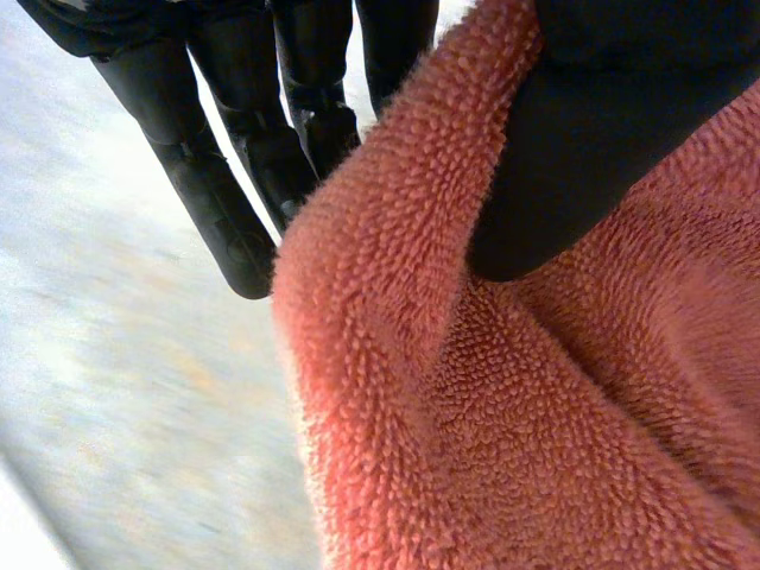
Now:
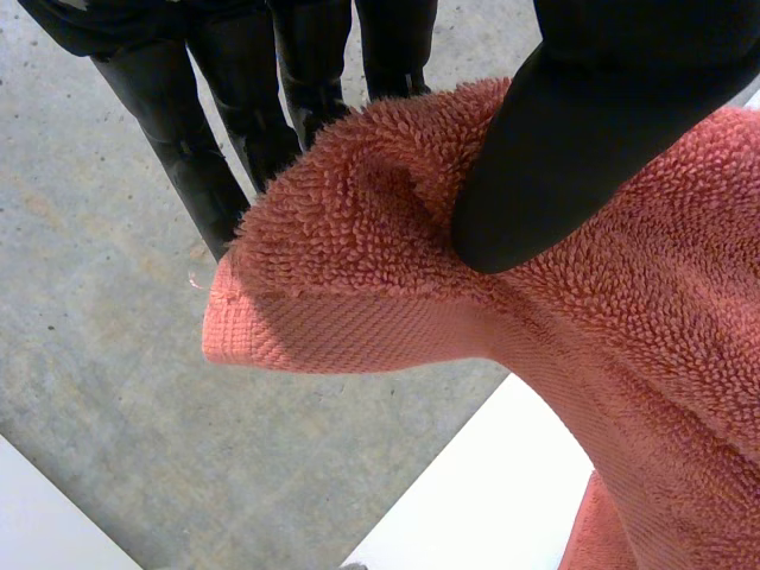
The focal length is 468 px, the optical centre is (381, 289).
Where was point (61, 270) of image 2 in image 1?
[219, 453]
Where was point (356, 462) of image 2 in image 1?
out of view
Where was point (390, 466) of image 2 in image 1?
out of view
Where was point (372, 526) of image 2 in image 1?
out of view
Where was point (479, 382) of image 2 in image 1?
out of view
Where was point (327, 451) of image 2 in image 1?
out of view
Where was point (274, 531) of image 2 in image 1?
out of view
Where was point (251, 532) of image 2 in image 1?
out of view
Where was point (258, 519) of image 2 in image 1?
out of view
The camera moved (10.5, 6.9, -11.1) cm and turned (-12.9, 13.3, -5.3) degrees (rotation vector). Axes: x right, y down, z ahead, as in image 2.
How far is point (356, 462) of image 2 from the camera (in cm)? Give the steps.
Match in image 1: out of view, so can't triangulate
Depth by eye ≈ 60.2 cm
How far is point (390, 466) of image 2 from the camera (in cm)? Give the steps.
Match in image 1: out of view, so can't triangulate
Depth by eye ≈ 60.6 cm
